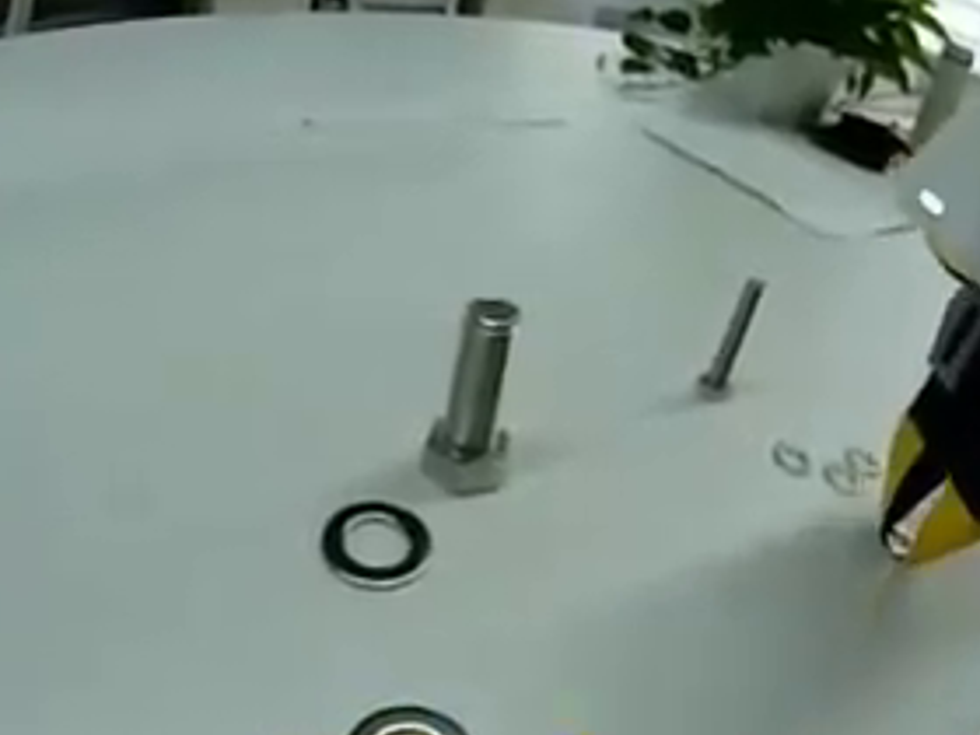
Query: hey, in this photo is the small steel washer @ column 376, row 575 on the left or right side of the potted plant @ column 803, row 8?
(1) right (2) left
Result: (2) left
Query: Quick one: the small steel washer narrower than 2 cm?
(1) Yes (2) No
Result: (2) No
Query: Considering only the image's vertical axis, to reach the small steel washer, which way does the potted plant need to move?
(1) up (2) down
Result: (2) down
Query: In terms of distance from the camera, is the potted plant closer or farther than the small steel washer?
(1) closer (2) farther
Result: (2) farther
